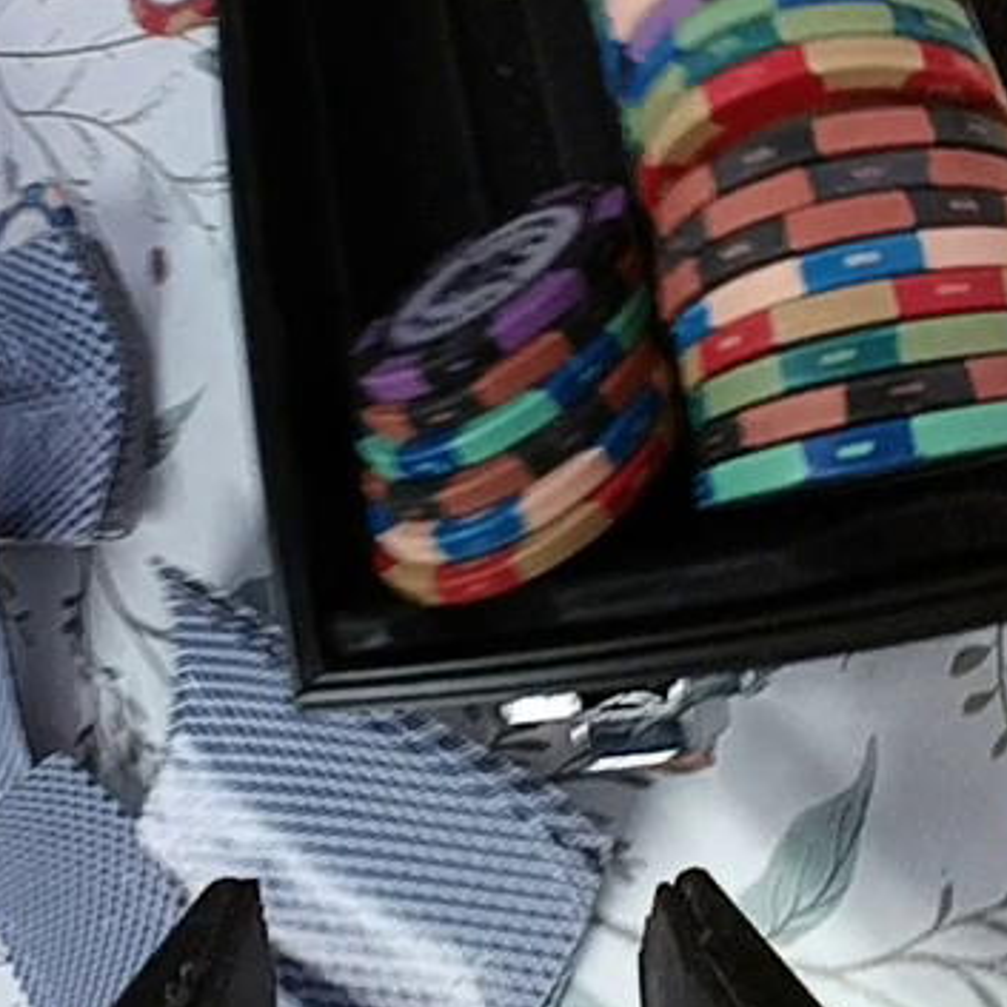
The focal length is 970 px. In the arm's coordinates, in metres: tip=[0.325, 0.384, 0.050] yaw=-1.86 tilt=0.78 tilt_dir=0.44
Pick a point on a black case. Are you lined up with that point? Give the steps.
Black case: at (412, 55)
Where the gripper would land, going straight down: (612, 821)
Offset right in the image ≈ -0.024 m
Offset up in the image ≈ 0.115 m
Image right, in the arm's axes = (cos(yaw), sin(yaw)) = (cos(-1.86), sin(-1.86)) = (-0.285, -0.958)
Image up, in the arm's axes = (-sin(yaw), cos(yaw)) = (0.958, -0.285)
Move = offset right × image right + offset up × image up = -0.024 × (-0.285, -0.958) + 0.115 × (0.958, -0.285) = (0.117, -0.010) m
New position = tip + move = (0.325, 0.384) + (0.117, -0.010) = (0.442, 0.374) m
Distance to move = √(0.117² + (-0.010)²) = 0.117 m
Lined up (within 0.02 m)? 0.117 ≥ 0.02, so no
